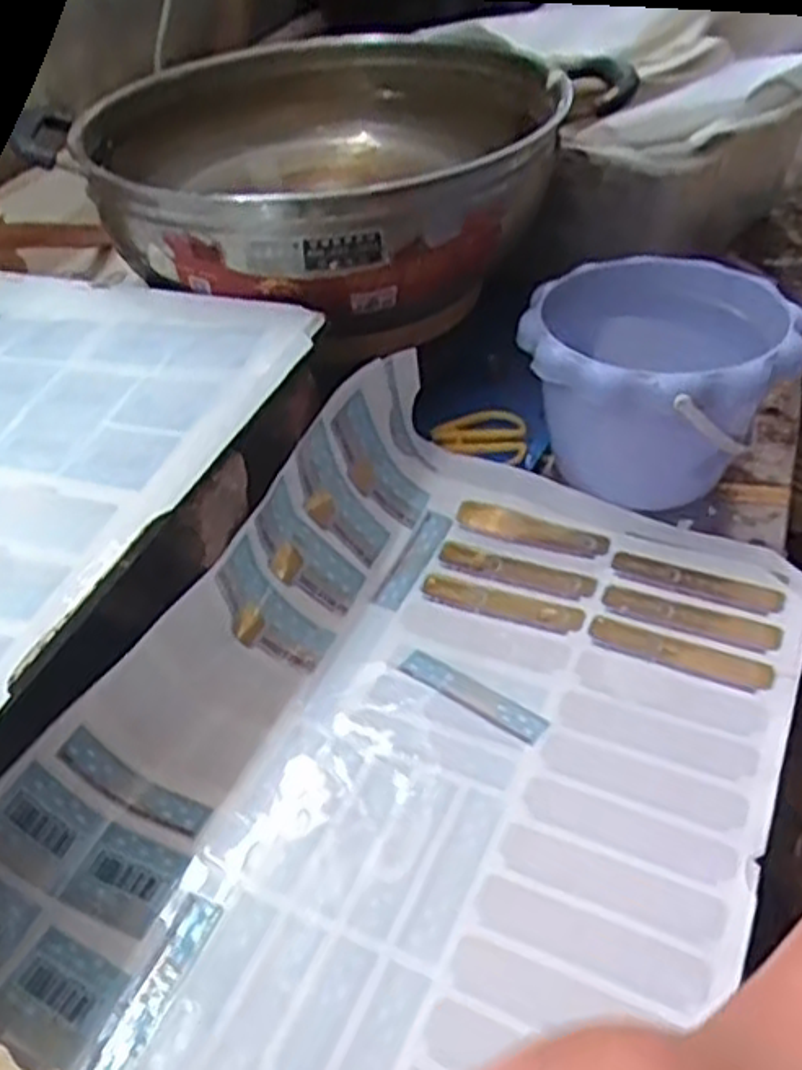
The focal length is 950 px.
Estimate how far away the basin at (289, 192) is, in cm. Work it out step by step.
Edges: (67, 134), (568, 114)
Physical size ≈ 34.4 cm
Apparent size = √((568 - 67)² + (134 - 114)²) = 501 px
Distance = focal length · physical size / apparent size = 950 · 34.4 / 501 = 65.2 cm
